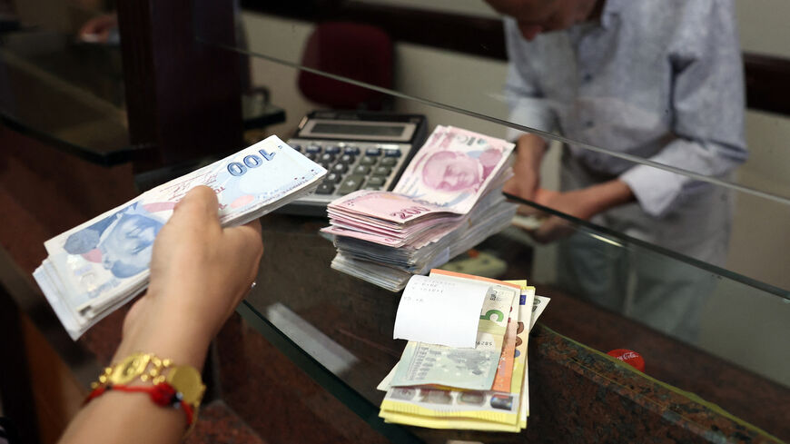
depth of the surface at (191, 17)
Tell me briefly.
Roughly 663 mm.

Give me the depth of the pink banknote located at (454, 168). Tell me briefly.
It's 598 mm away.

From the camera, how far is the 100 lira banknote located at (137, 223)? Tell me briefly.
It's 490 mm away.

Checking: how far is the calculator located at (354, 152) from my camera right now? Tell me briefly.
637 mm, roughly.

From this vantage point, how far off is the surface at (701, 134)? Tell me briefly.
Around 805 mm.

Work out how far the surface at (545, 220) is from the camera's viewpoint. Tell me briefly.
I'd say 636 mm.

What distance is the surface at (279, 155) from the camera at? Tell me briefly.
That's 535 mm.

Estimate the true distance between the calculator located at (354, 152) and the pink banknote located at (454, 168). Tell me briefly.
Close to 80 mm.

